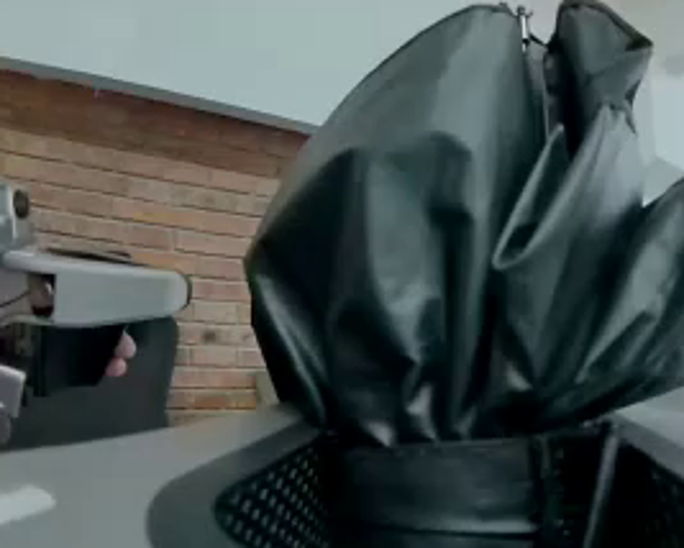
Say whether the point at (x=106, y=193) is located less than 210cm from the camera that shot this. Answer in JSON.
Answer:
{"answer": true}
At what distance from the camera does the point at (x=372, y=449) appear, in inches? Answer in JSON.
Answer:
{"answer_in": 3.4}
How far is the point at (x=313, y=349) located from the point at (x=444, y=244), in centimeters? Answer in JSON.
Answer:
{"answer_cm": 3.8}
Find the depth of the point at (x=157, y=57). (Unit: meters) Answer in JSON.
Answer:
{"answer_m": 0.843}
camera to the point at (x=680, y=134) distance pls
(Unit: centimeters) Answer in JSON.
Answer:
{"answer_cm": 130.7}
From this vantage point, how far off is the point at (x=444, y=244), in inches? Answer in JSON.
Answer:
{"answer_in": 3.1}
